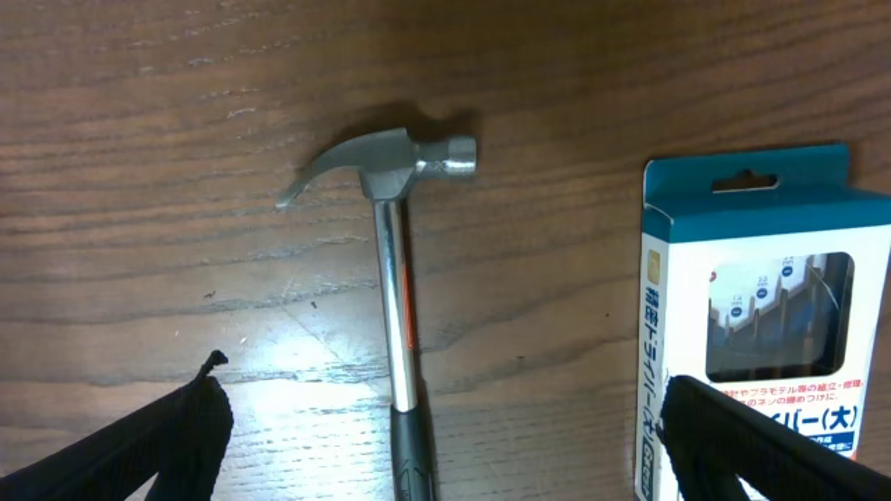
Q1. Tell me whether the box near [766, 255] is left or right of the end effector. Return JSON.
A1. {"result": "right"}

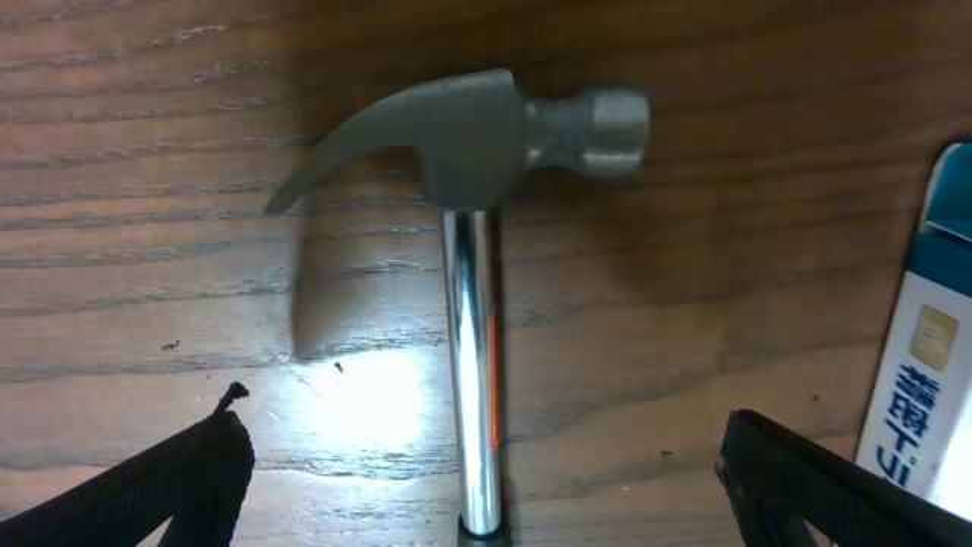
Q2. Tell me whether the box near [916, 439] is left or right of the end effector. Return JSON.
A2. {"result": "right"}

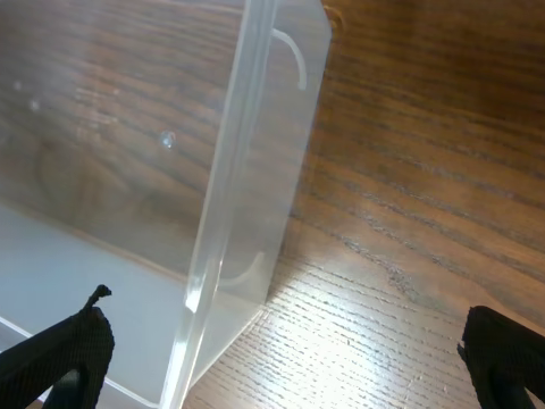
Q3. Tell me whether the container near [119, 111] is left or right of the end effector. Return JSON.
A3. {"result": "left"}

